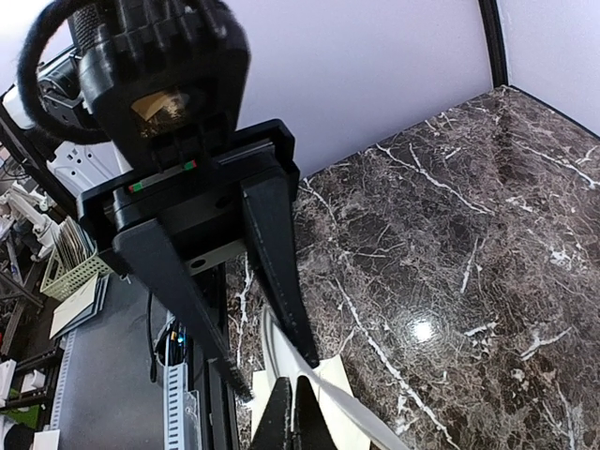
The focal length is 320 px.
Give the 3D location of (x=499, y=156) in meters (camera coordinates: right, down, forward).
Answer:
(0.346, -0.116, 0.450)

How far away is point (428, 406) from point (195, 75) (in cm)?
34.9

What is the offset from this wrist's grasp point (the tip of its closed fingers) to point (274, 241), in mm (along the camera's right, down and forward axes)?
(-7, -46, 30)

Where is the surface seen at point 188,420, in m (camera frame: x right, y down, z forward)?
(-0.143, 0.272, 0.379)

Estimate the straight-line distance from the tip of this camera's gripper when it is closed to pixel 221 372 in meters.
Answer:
0.03

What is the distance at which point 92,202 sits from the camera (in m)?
0.12

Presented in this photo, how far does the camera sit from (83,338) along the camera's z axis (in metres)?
0.61

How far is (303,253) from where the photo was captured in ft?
1.66

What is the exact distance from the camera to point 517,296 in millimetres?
305

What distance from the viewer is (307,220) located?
1.817 feet

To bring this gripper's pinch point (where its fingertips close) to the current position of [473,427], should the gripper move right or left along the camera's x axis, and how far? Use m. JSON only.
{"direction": "right", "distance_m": 0.181}

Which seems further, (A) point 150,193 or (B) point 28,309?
(B) point 28,309

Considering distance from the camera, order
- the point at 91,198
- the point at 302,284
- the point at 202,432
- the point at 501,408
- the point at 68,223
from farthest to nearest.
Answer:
1. the point at 68,223
2. the point at 302,284
3. the point at 202,432
4. the point at 501,408
5. the point at 91,198

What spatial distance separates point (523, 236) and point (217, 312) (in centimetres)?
46.7

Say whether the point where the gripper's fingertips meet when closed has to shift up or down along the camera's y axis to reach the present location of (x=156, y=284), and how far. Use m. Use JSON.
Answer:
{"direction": "up", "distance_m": 0.030}

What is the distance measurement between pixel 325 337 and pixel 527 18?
0.68 meters

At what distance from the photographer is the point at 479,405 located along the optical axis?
0.25 metres

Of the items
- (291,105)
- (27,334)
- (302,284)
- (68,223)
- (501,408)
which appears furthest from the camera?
(27,334)

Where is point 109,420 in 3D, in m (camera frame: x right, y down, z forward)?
(-0.317, 0.339, 0.428)

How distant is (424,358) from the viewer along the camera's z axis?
317mm

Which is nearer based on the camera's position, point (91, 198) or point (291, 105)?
point (91, 198)

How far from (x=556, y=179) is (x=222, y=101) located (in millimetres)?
506

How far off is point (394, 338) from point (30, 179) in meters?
0.96

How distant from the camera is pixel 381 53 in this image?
54.0cm

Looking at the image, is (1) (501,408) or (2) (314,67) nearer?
(1) (501,408)

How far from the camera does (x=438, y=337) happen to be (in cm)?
32.5

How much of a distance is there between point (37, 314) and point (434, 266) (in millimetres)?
3606
